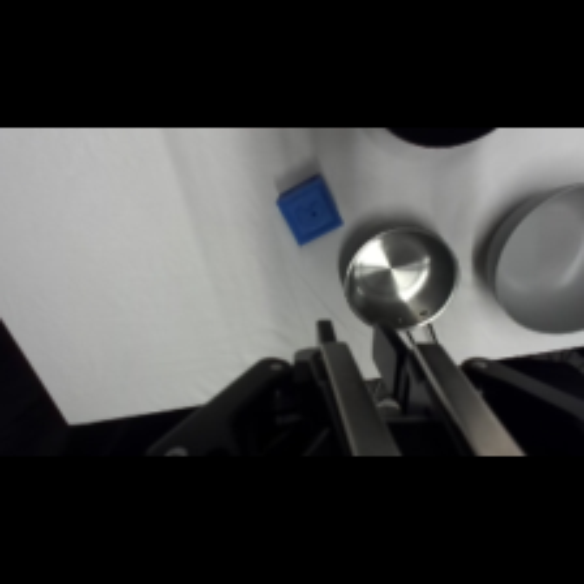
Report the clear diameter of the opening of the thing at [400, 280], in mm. 128
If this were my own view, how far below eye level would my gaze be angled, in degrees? 67
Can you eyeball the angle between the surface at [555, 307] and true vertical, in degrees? 30
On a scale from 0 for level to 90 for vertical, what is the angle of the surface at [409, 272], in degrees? 2
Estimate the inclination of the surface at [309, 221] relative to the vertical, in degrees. 88
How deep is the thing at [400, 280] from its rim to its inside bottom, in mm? 36
